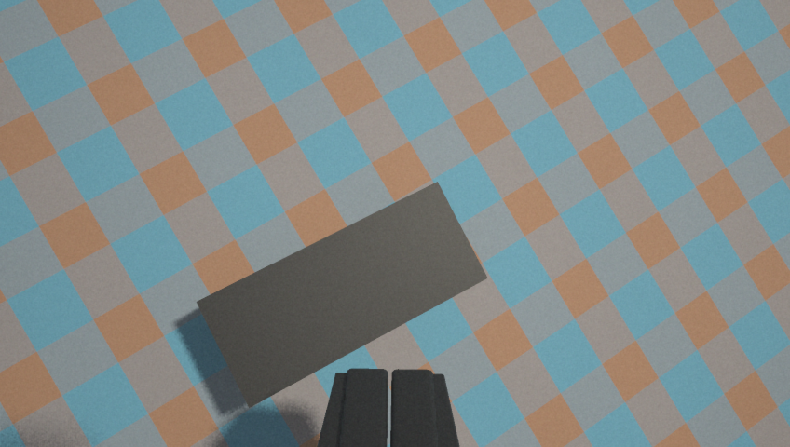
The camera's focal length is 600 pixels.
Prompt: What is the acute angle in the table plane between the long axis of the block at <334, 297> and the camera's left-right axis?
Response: 28°

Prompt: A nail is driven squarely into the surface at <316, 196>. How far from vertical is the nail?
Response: 0°

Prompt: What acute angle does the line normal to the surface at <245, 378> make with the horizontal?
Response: 90°

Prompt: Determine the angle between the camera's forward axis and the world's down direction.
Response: 11°

